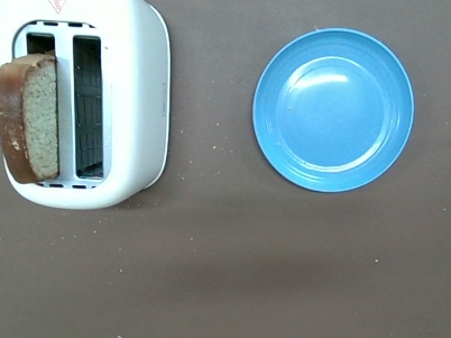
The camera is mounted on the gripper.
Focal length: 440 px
Prompt: Tell me the width of the blue plate in the real world.
A. 0.611 m
B. 0.196 m
C. 0.286 m
D. 0.418 m
Response: B

Prompt: Could you figure out which of the blue plate and the bread at (25, 80) is farther away?
A. the blue plate
B. the bread
Response: A

Prompt: If I drew a straight line from the toaster at (67, 10) to the blue plate at (334, 94), how long would it be?
A. 0.314 m
B. 0.216 m
Response: A

